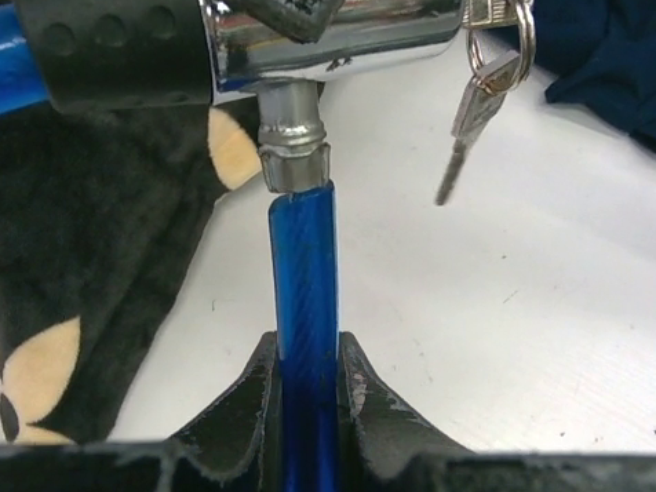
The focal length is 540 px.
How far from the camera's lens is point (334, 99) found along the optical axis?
1.591 feet

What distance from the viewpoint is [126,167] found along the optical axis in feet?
1.07

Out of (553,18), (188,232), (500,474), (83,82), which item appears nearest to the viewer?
(500,474)

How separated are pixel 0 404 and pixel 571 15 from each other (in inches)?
20.69

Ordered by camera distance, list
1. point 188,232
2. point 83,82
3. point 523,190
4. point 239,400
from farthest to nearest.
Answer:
point 523,190 → point 188,232 → point 239,400 → point 83,82

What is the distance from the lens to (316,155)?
0.275 feet

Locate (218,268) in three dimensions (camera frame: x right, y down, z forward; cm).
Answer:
(-8.3, 1.7, 40.5)

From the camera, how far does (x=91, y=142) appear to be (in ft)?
1.02

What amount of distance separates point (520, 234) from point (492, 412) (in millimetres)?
137

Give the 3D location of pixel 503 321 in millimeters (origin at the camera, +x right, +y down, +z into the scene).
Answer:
(120, 52, 368)

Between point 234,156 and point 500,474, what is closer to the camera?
point 500,474

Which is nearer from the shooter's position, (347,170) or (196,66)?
(196,66)

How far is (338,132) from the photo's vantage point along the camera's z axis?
0.47 meters

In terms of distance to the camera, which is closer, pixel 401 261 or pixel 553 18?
pixel 401 261

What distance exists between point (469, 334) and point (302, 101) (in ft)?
1.03

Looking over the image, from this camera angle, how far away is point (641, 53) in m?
0.42

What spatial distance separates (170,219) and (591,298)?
0.29 metres

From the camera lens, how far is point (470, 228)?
408 millimetres

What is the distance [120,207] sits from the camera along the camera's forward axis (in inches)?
12.88

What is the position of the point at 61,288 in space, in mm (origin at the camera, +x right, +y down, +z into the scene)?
(-152, 24, 302)

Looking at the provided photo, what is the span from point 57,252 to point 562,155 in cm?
37.7

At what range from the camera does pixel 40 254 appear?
296mm

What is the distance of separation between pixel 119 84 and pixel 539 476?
6.2 cm
